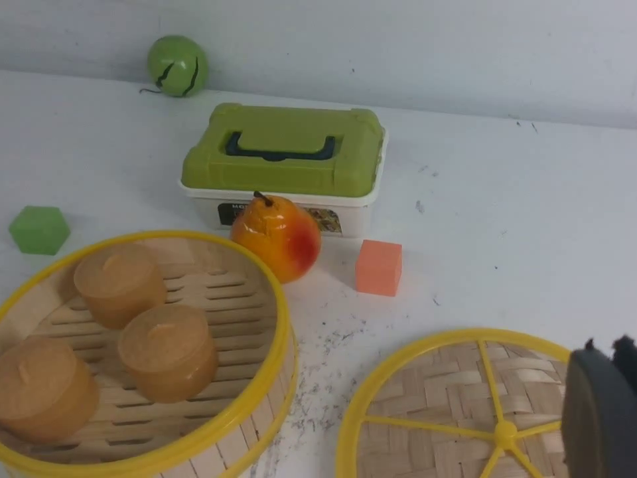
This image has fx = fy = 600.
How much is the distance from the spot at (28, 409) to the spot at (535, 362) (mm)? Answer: Approximately 355mm
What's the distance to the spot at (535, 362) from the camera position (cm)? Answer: Approximately 44.5cm
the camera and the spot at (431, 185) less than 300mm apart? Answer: Nope
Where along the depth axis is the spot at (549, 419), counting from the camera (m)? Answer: Approximately 0.398m
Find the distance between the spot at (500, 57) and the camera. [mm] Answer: Approximately 724mm
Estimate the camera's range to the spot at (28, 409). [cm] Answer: Approximately 40.6cm
